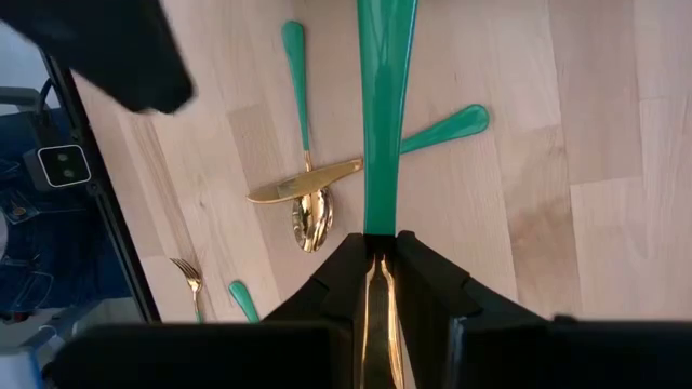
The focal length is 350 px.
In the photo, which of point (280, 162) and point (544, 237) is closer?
point (544, 237)

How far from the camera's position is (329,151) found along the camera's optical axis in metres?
0.323

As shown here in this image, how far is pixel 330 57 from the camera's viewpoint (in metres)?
0.303

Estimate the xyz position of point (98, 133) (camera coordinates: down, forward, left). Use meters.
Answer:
(-0.070, 0.404, 0.285)

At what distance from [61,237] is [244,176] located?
1.825 feet

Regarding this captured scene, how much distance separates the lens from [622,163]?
0.256 m

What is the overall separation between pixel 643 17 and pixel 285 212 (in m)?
0.316

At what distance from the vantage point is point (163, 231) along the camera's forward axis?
0.408 meters

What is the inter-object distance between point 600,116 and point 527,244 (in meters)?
0.111

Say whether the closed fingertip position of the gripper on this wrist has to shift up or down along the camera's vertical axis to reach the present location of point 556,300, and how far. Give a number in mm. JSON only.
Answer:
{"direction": "down", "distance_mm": 71}

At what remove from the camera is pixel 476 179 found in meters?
0.290

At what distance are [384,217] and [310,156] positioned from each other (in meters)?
0.233

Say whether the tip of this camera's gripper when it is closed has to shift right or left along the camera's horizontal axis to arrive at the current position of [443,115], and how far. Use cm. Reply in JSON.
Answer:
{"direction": "right", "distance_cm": 7.0}

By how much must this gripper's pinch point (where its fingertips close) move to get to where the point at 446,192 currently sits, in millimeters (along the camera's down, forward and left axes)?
(-19, 191, -75)

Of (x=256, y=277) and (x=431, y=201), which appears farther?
(x=256, y=277)

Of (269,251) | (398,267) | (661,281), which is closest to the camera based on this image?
(398,267)

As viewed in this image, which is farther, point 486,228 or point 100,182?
point 100,182

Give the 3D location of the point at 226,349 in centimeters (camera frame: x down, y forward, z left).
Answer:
(1.5, 3.3, 1.1)

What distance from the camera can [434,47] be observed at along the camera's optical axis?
0.276 meters

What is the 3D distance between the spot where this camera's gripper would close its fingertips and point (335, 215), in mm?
228

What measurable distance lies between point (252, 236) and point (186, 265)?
0.103 metres

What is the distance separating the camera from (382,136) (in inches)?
3.93

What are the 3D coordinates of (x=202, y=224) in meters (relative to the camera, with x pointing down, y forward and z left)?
(0.034, 0.388, 0.158)

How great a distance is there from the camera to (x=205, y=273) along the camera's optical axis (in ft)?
1.325

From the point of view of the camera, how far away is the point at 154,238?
0.416m

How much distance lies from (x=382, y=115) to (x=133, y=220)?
419 millimetres

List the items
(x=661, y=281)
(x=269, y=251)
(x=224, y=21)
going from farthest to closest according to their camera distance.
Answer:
(x=269, y=251) > (x=224, y=21) > (x=661, y=281)
